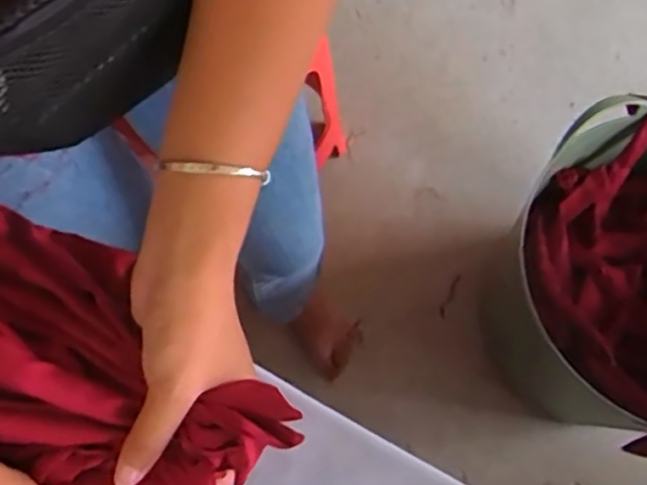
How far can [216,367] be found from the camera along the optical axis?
1.120 ft

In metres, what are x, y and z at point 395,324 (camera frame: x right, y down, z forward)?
(0.116, 0.130, 1.064)

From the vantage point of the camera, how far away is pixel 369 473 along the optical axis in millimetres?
400

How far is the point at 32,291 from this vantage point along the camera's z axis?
0.37 meters

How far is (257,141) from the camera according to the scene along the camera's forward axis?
332mm

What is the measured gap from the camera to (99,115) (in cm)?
35.3

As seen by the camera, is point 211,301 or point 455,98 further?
point 455,98

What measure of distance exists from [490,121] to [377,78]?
0.22 metres

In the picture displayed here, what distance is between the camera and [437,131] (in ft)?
3.92

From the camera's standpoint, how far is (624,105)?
83.9 centimetres

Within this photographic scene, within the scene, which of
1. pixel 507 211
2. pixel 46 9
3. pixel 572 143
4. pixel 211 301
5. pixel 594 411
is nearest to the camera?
pixel 46 9

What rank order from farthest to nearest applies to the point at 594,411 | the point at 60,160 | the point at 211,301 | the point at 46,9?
the point at 594,411 → the point at 60,160 → the point at 211,301 → the point at 46,9

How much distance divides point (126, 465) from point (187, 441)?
3.3 cm

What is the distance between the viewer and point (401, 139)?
1.19 m

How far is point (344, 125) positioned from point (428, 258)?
0.951 ft

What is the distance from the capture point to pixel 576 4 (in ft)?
4.18

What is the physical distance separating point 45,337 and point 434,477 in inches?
9.37

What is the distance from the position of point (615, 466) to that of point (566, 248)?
1.154 feet

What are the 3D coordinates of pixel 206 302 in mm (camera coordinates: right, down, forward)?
(-60, 31, 340)

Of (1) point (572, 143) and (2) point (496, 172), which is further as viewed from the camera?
(2) point (496, 172)

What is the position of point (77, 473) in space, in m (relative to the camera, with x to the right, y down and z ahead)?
(-0.128, 0.120, 0.349)

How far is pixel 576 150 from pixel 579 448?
45.0 cm

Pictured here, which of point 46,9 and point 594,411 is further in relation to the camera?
point 594,411
